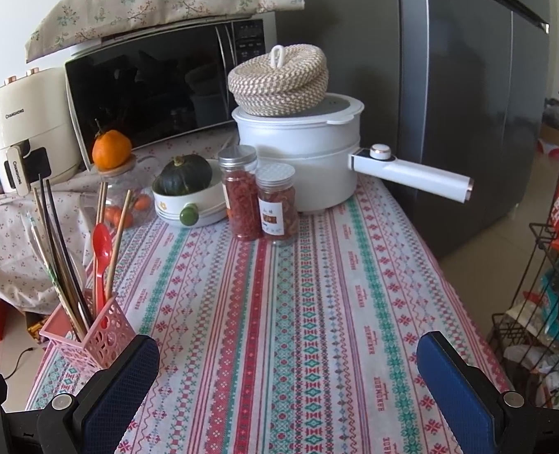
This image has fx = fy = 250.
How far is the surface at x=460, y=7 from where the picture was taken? 0.431 m
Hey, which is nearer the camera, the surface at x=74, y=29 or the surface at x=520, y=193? the surface at x=74, y=29
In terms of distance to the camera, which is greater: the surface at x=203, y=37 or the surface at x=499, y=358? the surface at x=203, y=37
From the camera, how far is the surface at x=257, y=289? 0.413 m
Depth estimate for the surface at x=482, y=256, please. 0.853 m
